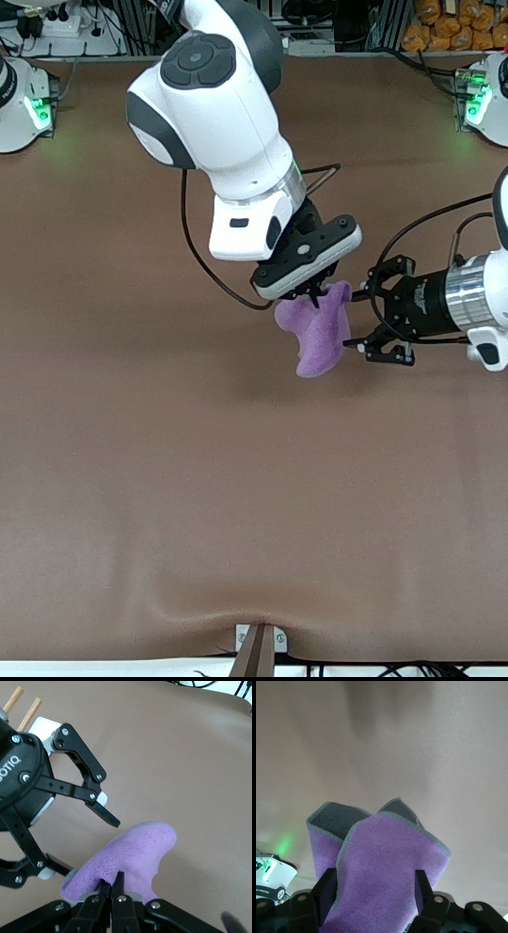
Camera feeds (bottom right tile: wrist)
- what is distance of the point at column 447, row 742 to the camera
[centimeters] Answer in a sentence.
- The range from the camera to the point at column 447, row 742 is 33.5 centimeters.
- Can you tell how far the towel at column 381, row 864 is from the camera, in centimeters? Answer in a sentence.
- The towel at column 381, row 864 sits 15.7 centimeters from the camera.
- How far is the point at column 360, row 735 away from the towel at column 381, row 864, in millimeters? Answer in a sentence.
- Taking depth into account, the point at column 360, row 735 and the towel at column 381, row 864 are 261 millimeters apart.
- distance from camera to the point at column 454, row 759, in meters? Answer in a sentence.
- The point at column 454, row 759 sits 0.355 meters from the camera.
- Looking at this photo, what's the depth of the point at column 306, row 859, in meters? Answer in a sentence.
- In this image, the depth of the point at column 306, row 859 is roughly 0.782 meters.
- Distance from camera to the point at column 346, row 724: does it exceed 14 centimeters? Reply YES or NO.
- YES
